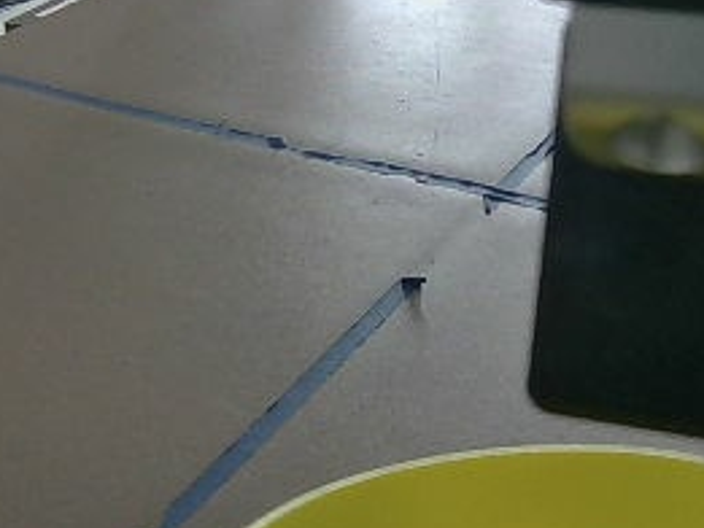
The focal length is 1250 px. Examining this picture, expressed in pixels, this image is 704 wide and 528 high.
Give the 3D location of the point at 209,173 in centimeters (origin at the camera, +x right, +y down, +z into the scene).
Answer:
(-7.4, -4.8, 66.4)

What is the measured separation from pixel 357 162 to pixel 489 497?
51.6cm

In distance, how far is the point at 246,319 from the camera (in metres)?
0.544

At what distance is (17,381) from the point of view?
0.518 meters

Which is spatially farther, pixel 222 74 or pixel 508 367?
pixel 222 74

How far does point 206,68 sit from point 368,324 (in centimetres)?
31.1

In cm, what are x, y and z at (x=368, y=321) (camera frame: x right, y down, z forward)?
(0.7, 2.4, 53.6)

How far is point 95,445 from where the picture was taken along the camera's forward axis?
0.479 meters

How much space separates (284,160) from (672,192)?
53.3 cm

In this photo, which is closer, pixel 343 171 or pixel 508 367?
pixel 508 367

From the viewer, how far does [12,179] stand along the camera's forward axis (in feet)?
2.207

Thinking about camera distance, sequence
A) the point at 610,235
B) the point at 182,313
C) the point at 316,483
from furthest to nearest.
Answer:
the point at 182,313
the point at 316,483
the point at 610,235

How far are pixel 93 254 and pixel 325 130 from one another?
0.161 metres

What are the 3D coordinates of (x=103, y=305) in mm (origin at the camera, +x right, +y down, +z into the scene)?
(-108, 18, 561)

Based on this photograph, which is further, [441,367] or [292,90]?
[292,90]

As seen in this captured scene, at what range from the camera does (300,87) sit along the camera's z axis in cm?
75.5

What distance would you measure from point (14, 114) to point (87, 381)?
0.282 metres

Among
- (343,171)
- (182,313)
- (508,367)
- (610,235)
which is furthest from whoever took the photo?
(343,171)

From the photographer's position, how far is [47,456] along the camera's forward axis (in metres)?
0.477

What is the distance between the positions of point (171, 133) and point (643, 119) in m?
0.587

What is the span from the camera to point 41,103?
0.759 metres

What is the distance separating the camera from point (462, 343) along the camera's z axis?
51.7 centimetres

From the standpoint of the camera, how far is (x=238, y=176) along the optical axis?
65.9 cm
